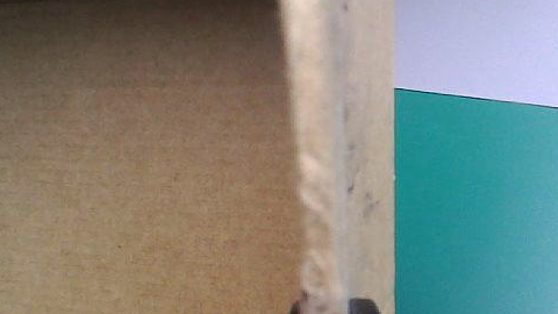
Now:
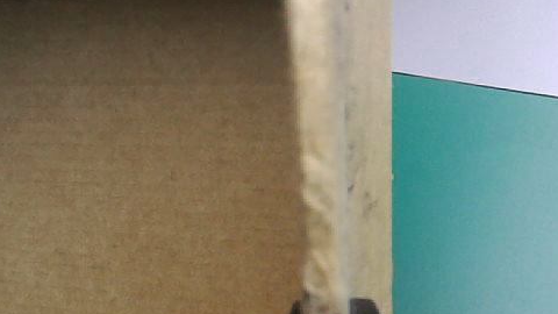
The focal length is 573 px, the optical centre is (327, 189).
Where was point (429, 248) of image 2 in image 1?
[505, 254]
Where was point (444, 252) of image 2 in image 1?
[520, 258]
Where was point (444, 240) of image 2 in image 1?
[520, 246]
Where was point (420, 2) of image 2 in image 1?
[494, 32]
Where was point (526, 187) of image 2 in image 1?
out of view
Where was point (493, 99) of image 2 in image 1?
out of view
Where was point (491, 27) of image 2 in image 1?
out of view
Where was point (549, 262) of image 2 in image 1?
out of view
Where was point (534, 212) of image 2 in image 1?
out of view
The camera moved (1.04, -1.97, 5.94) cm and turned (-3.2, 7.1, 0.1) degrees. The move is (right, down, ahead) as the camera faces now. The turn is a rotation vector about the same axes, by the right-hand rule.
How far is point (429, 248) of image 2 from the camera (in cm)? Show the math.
In image 1: (505, 254)
Lens distortion: small
With the camera's turn undone = (505, 254) rotated by (3.2, -7.1, -0.1) degrees = (429, 220)
Parallax in y = 220 - 248 = -28 px
Pixels from centre = 220 - 189 = 31 px
Depth = (focal length × move down - pixels from centre × move ahead) / parallax = (573 × (-1.97) - 31 × 5.94) / (-28) = (-1128.81 - 184.14) / (-28) = -1312.95 / (-28) = 46.9 cm
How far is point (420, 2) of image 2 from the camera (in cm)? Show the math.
In image 1: (494, 32)
Lens distortion: small
With the camera's turn undone = (494, 32) rotated by (3.2, -7.1, -0.1) degrees = (421, 2)
Parallax in x = 421 - 420 = 1 px, too small to triangulate
Estimated depth ≈ 60.3 cm
